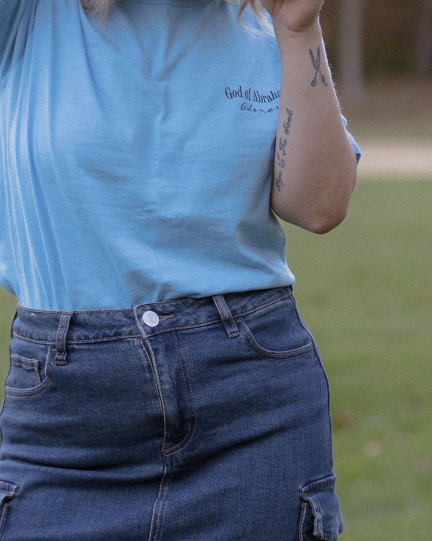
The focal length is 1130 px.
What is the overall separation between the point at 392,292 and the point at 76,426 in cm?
713

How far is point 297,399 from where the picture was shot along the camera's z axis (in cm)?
199

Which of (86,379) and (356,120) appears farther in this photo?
(356,120)

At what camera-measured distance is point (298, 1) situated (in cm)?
193

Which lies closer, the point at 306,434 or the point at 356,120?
the point at 306,434

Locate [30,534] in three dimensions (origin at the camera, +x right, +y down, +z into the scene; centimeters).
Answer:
(-31, 44, 191)

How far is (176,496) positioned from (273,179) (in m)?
0.58

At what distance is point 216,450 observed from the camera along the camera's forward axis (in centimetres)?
193

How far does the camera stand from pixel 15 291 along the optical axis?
2.03 meters

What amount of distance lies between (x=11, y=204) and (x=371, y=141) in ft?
81.3

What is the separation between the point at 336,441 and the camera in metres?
5.39

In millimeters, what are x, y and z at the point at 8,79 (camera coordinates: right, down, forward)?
(-362, -334, 1969)

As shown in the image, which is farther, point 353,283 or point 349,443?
point 353,283

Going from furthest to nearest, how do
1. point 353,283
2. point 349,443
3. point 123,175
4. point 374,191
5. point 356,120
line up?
point 356,120, point 374,191, point 353,283, point 349,443, point 123,175

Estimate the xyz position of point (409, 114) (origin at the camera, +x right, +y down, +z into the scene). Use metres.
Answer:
(5.52, -4.46, 31.92)

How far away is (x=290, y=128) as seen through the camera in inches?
76.7

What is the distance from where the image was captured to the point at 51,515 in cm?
191

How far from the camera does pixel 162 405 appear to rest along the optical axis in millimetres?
1879

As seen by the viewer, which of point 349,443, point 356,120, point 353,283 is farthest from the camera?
point 356,120

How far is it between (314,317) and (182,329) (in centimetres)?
604

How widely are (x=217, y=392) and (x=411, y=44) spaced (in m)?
43.3

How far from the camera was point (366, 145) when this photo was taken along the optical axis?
991 inches

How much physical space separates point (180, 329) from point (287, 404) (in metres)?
0.24
